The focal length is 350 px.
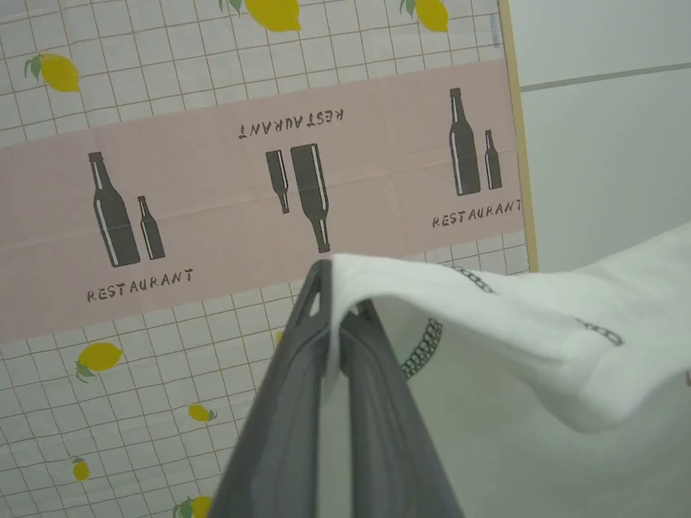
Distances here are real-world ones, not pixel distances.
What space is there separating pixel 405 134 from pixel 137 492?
0.802m

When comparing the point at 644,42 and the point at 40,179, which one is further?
the point at 644,42

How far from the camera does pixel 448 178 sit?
62.5cm

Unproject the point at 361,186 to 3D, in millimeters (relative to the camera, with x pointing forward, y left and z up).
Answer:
(598, -26, 123)

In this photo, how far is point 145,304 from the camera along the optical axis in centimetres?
56.3

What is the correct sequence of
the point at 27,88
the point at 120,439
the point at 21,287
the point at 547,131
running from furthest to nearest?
the point at 547,131
the point at 120,439
the point at 21,287
the point at 27,88

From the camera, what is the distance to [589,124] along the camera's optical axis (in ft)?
2.769

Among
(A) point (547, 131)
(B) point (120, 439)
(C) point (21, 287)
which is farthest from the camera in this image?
(A) point (547, 131)

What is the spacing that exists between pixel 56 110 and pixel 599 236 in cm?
114.7

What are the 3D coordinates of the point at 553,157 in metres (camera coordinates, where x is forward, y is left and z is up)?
(0.838, -0.482, 0.236)

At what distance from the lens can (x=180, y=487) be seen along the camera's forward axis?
24.94 inches

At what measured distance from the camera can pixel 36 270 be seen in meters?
0.519

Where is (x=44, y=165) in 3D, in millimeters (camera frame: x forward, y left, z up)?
(495, 461, 144)

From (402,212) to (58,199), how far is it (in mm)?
554

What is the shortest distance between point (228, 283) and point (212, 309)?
0.052 metres

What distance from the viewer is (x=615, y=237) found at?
90.6 cm

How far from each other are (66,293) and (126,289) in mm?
94

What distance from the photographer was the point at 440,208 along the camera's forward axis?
631 millimetres

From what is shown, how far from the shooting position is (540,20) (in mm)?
756

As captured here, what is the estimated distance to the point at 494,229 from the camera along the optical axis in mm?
656

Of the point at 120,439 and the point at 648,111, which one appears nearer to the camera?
the point at 120,439

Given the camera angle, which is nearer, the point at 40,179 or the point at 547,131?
the point at 40,179

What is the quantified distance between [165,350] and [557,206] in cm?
89.6
